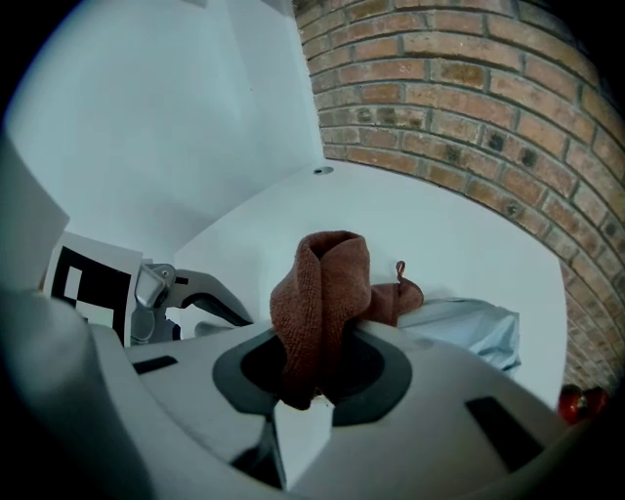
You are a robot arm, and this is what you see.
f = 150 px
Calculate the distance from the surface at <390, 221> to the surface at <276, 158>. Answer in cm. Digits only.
41.6
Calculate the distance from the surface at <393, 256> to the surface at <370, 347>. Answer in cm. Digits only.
17.7
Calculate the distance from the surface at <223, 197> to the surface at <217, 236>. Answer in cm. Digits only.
17.7
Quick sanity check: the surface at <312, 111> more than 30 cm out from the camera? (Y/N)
Y
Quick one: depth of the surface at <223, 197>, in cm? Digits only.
43.8
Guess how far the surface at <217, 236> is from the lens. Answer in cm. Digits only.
34.1
